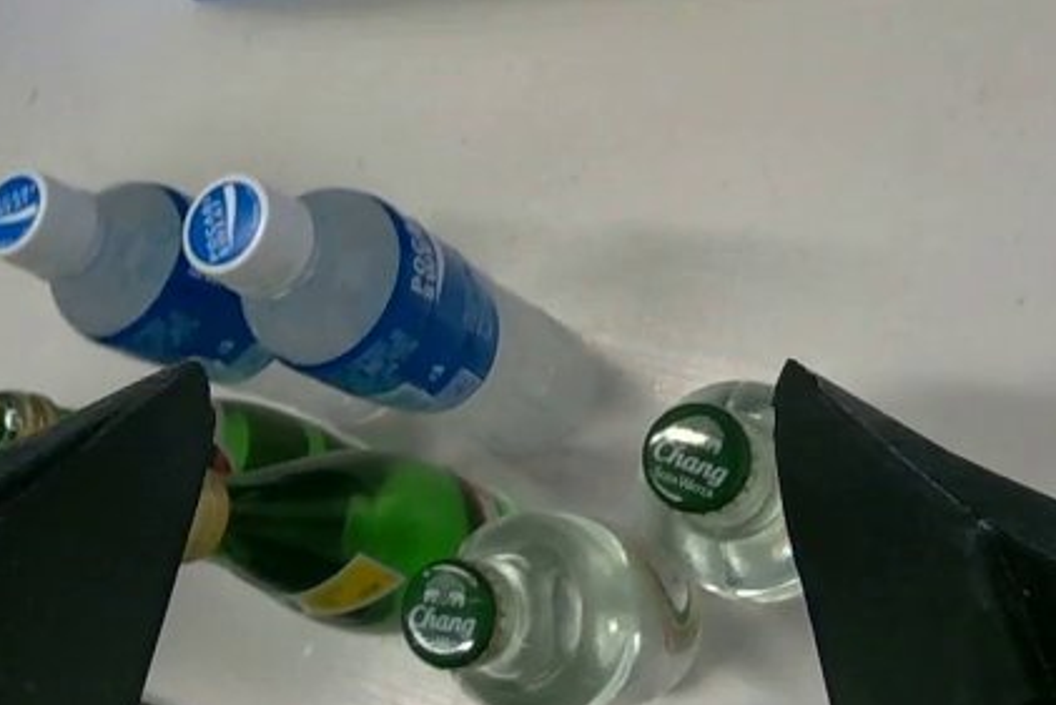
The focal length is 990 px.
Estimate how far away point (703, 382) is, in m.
0.413
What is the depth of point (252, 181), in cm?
26.7
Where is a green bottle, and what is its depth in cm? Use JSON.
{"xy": [332, 533], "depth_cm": 31.6}
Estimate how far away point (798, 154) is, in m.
0.427
